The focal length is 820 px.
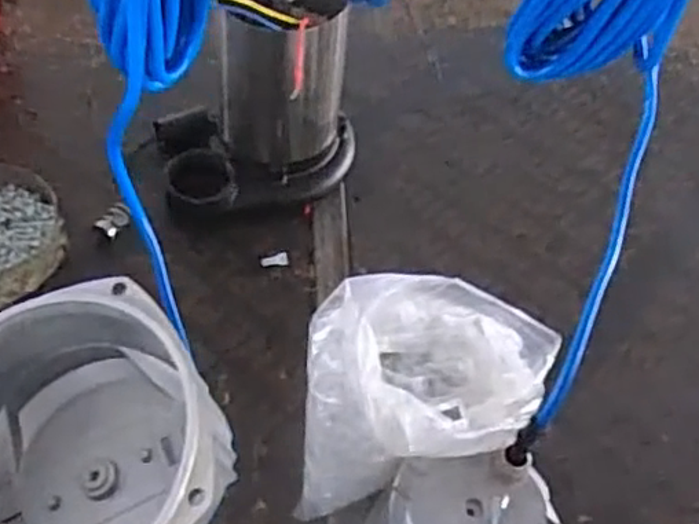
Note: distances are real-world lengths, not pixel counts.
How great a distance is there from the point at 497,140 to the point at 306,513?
19.46 inches

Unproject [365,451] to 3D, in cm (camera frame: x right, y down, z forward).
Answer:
(1.2, 14.1, 60.7)

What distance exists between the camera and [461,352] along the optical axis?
25.77 inches

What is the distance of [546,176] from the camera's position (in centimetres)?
92.2

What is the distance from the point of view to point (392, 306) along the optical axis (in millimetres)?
609

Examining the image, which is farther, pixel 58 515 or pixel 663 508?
pixel 663 508

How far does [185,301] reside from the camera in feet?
2.44

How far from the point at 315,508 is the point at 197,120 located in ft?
1.47

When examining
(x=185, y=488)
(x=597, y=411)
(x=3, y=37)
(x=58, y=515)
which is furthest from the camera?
(x=3, y=37)

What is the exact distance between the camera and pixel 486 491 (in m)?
0.58

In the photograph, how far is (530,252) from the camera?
0.85 m

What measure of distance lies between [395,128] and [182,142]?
0.775 ft

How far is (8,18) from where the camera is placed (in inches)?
39.49

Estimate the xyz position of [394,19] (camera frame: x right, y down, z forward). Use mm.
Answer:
(57, -312, 1061)

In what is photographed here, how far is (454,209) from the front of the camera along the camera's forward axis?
866mm

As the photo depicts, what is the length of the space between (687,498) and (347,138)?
0.46m

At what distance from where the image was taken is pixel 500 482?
0.59 meters

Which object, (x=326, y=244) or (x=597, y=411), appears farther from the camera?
(x=326, y=244)

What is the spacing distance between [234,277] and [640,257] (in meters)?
0.40

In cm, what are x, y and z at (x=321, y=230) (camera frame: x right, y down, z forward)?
(-2.8, -3.2, 82.2)

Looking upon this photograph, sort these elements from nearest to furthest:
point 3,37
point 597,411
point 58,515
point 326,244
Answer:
point 58,515
point 597,411
point 326,244
point 3,37

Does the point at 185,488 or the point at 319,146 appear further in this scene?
the point at 319,146

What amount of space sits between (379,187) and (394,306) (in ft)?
0.91
